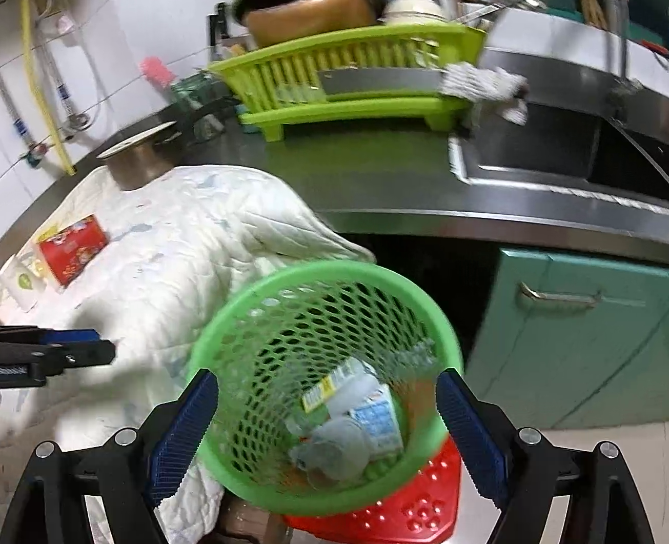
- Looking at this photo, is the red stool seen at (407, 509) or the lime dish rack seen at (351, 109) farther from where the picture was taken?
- The lime dish rack
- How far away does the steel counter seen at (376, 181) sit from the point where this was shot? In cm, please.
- Roughly 36.7 cm
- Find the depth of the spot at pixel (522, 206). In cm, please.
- Roughly 29.1 cm
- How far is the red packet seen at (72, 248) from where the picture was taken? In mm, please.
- Roughly 335 mm
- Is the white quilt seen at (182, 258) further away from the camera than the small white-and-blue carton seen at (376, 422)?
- No
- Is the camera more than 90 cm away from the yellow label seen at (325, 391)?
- No
